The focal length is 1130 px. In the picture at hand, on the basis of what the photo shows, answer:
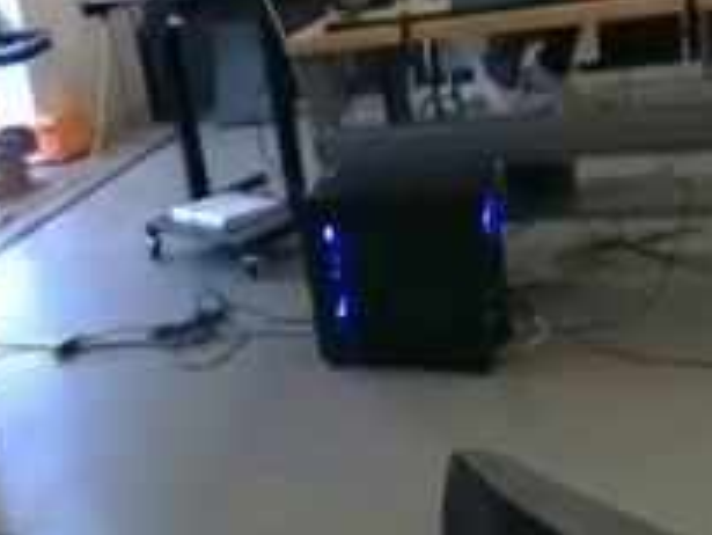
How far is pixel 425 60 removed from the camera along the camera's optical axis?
3.289 meters

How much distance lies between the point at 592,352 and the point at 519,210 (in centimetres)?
56.2

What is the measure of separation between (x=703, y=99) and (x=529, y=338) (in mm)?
736

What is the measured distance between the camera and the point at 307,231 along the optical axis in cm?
314.5

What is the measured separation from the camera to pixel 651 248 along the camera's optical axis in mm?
3653

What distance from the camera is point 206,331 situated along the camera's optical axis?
358.4 cm

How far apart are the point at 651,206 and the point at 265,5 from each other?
1293 millimetres

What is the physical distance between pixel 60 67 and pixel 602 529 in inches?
222.43

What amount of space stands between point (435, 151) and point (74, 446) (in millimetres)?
1252

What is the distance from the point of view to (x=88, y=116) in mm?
5617

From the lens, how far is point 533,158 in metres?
3.139

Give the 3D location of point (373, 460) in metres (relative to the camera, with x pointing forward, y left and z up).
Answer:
(2.763, -0.027, -0.461)

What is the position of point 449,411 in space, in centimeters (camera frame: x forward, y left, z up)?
(293.5, -21.3, -36.1)

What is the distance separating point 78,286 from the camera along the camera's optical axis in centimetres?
410.7

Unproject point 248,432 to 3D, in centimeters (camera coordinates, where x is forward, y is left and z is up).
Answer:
(296.1, 29.0, -43.2)

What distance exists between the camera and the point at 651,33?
10.406ft

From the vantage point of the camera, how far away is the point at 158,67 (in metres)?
4.314
